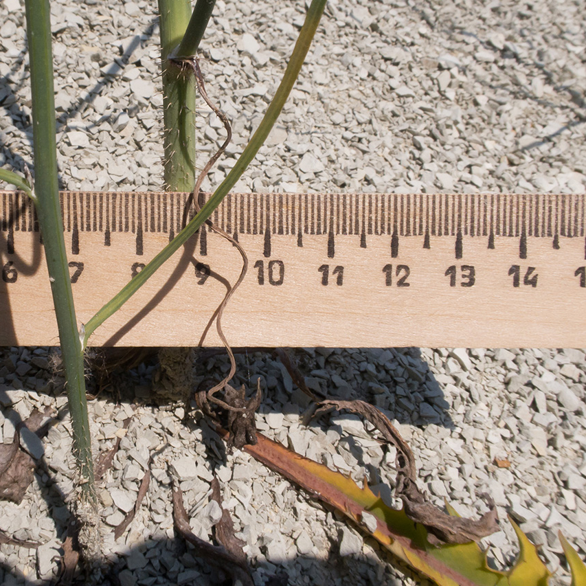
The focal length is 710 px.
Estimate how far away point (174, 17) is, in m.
0.100
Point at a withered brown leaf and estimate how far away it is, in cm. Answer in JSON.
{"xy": [7, 465], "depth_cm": 11.4}
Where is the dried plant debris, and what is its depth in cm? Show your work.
Pixel: (404, 469)
Opposite edges: (278, 350), (478, 539)
Span in the image = √((478 - 278)² + (539 - 350)²) = 275 px
Actual span ≈ 4.3 cm
Distance from the camera = focal length × actual span / span in the image = 710 × 4.3 / 275 = 11.1 cm
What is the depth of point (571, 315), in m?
0.121
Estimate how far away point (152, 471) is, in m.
0.119
